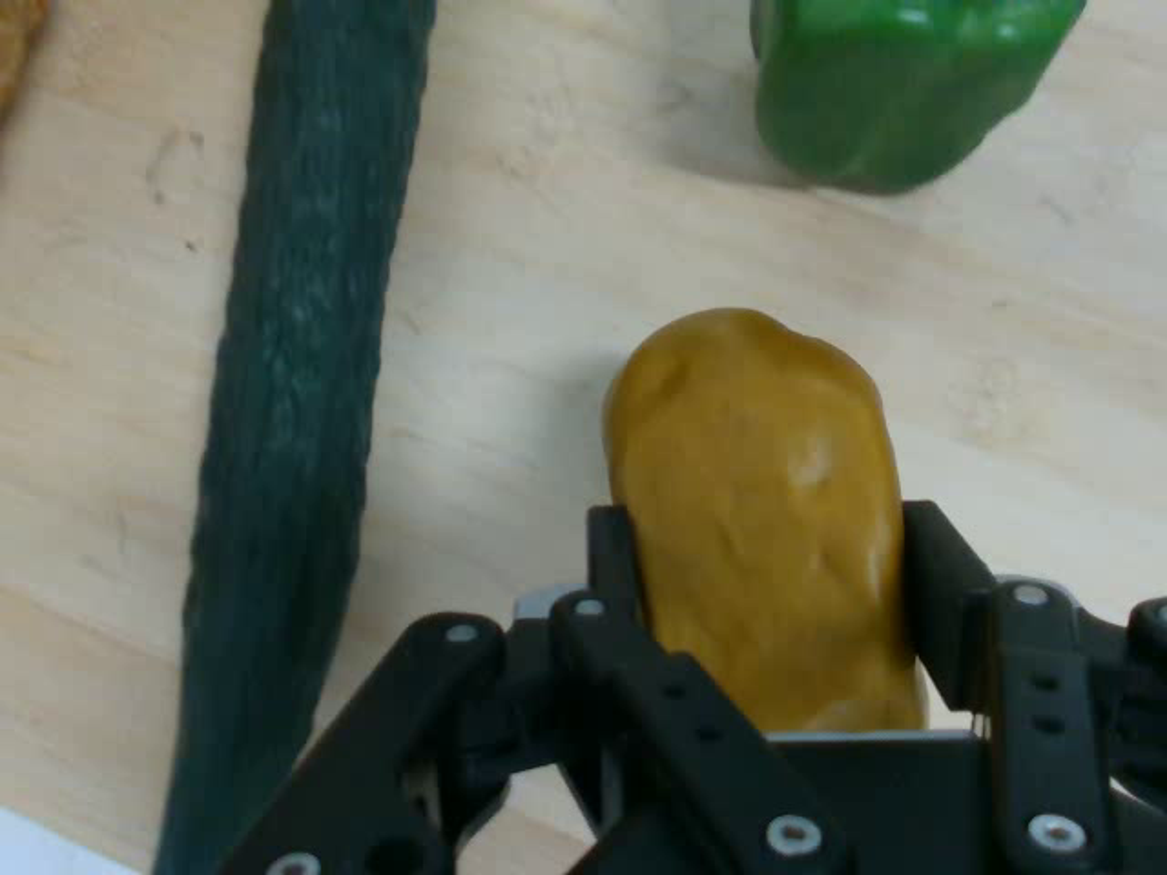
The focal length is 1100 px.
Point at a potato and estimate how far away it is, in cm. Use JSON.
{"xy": [766, 513], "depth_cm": 17.7}
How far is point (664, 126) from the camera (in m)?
0.29
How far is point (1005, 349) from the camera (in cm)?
27.2
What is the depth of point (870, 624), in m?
0.17
